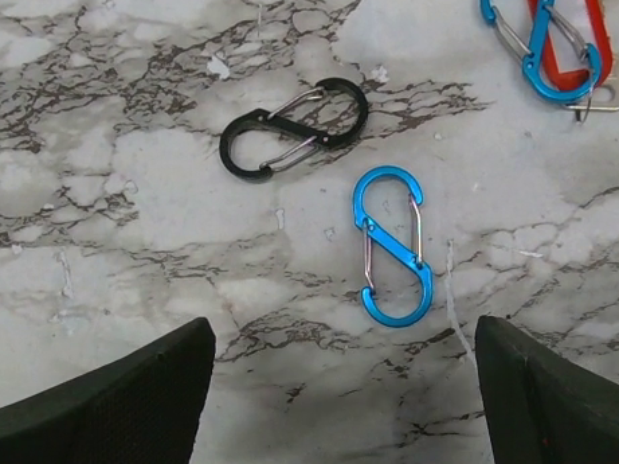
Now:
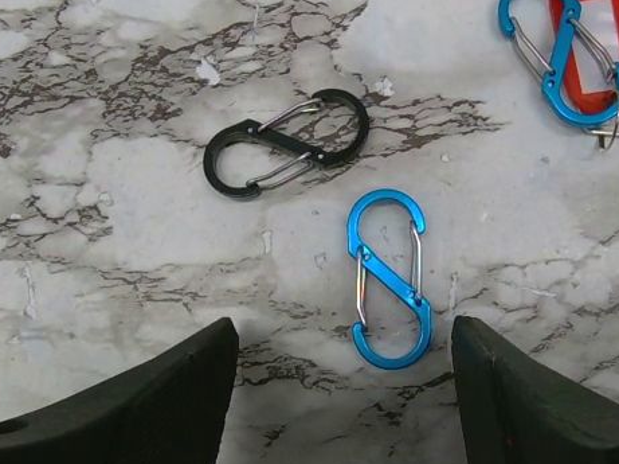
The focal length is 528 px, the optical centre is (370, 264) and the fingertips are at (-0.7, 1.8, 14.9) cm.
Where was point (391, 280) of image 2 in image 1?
[394, 248]
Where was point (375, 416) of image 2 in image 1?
[385, 370]
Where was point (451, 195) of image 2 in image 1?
[445, 169]
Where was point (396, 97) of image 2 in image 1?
[391, 83]
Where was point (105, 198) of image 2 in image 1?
[130, 186]
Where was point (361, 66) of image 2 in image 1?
[358, 56]
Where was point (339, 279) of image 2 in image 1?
[347, 249]
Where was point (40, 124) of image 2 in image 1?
[67, 121]
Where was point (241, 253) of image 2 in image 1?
[256, 230]
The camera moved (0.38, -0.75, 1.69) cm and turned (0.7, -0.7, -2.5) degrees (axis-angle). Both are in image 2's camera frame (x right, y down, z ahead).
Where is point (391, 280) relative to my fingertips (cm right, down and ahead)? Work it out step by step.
In image 1: (394, 248)
Lens distortion: small
Without the rotation = (394, 248) rotated by (-0.7, 0.7, 2.5) degrees = (401, 256)
Shift in y = 256 - 280 = -24 px
Pixels from centre = 256 - 264 = -8 px
Depth = (focal length * move down - pixels from centre * move ahead) / shift = (528 * (-0.75) - (-8) * 1.69) / (-24) = (-396 - (-13.52)) / (-24) = -382.48 / (-24) = 15.9 cm
Right of the camera = (x - centre x) * depth / focal length = (391 - 370) * 15.9 / 528 = 0.6 cm
Down from the camera = (y - centre y) * depth / focal length = (280 - 264) * 15.9 / 528 = 0.5 cm
Offset = (right, down, depth) - fingertips = (0.6, 0.5, 15.9) - (-0.7, 1.8, 14.9) = (1.3, -1.3, 1.0) cm
Between the fingers? no
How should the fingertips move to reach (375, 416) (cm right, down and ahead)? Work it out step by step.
In image 1: (385, 370)
Lens distortion: small
Without the rotation = (385, 370) rotated by (-0.7, 0.7, 2.5) degrees = (387, 377)
Shift in y = 377 - 416 = -39 px
Pixels from centre = 377 - 264 = 113 px
Depth = (focal length * move down - pixels from centre * move ahead) / shift = (528 * (-0.75) - 113 * 1.69) / (-39) = (-396 - 190.97) / (-39) = -586.97 / (-39) = 15.1 cm
Right of the camera = (x - centre x) * depth / focal length = (375 - 370) * 15.1 / 528 = 0.1 cm
Down from the camera = (y - centre y) * depth / focal length = (416 - 264) * 15.1 / 528 = 4.3 cm
Offset = (right, down, depth) - fingertips = (0.1, 4.3, 15.1) - (-0.7, 1.8, 14.9) = (0.8, 2.5, 0.2) cm
Between the fingers? maybe
